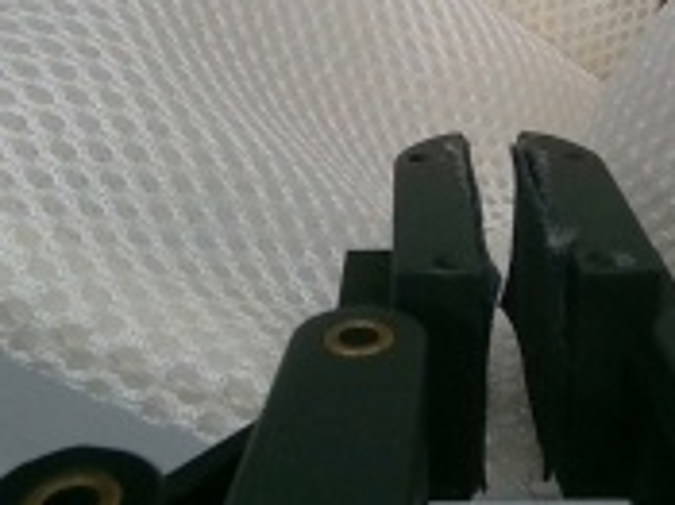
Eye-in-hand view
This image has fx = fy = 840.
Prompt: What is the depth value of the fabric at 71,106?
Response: The estimated depth of the fabric at 71,106 from the camera is 10.8 cm.

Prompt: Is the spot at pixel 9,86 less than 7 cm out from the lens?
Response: no

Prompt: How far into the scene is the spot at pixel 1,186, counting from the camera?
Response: From the viewpoint of this photo, the spot at pixel 1,186 is 10.1 cm away.

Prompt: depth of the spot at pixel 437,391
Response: From where the picture was taken, the spot at pixel 437,391 is about 7.9 cm away.

